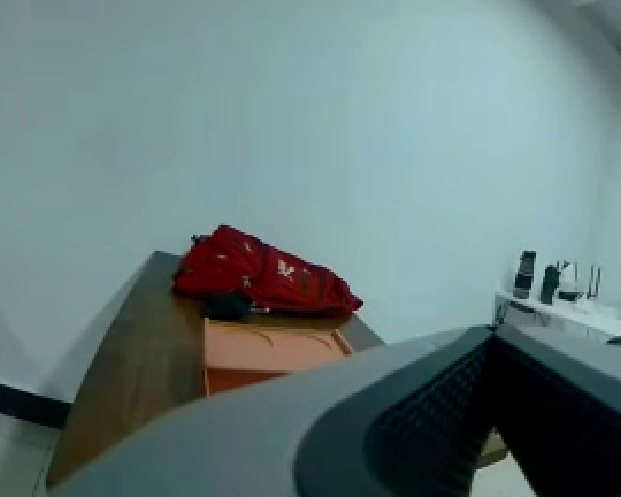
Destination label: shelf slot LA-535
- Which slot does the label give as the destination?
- The label gives the destination as shelf slot LA-535.
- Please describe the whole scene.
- A wooden table stands by a plain pale wall, with a red bag and an orange open box on it. Part of a grey and black gripper fills the lower right of the view. Behind it on the right, a white surface holds some dark bottles and other small items.
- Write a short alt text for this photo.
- A red bag and an orange box sit on a wooden table against a plain pale wall.
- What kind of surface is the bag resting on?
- A brown wooden tabletop
- Is the box seen at [270, 350] less than 1.6 ft away from where the picture was taken?
- no
